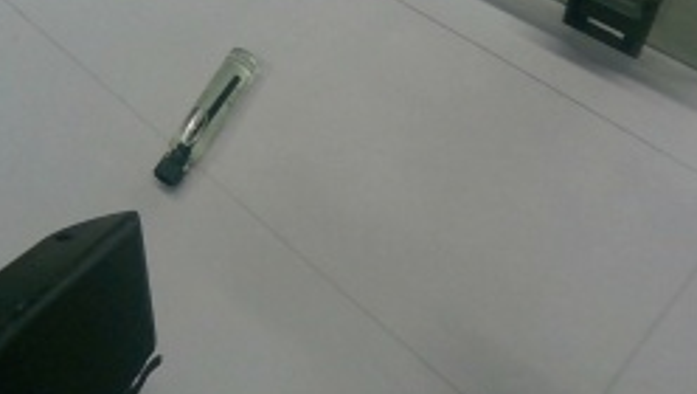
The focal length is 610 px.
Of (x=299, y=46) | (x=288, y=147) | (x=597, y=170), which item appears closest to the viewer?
(x=597, y=170)

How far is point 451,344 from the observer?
15.8 cm

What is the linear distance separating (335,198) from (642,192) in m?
0.089

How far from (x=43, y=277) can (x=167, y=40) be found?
171mm

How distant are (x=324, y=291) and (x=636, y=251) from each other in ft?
0.284

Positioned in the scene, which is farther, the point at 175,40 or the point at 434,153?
the point at 175,40

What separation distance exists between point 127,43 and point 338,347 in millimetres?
141

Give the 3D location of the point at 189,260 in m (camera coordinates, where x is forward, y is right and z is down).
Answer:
(0.182, -0.046, 0.019)

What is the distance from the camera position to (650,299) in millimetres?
155

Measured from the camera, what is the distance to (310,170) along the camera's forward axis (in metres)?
0.191

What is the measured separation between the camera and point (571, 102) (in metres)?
0.188

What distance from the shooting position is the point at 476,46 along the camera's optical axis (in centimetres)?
20.4

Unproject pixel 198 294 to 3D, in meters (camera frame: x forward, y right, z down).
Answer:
(0.177, -0.042, 0.028)

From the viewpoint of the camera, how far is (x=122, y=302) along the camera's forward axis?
85 millimetres

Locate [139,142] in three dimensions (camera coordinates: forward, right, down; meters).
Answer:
(0.207, -0.069, -0.018)

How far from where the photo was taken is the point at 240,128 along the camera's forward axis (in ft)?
0.667

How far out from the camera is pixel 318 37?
217mm

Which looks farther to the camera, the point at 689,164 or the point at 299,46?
the point at 299,46

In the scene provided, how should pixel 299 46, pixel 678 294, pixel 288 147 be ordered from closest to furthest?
pixel 678 294 → pixel 288 147 → pixel 299 46

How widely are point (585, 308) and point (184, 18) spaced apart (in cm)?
17.3

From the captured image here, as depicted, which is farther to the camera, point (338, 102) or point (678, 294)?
point (338, 102)

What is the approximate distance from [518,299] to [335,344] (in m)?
0.050

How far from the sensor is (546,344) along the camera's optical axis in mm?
154
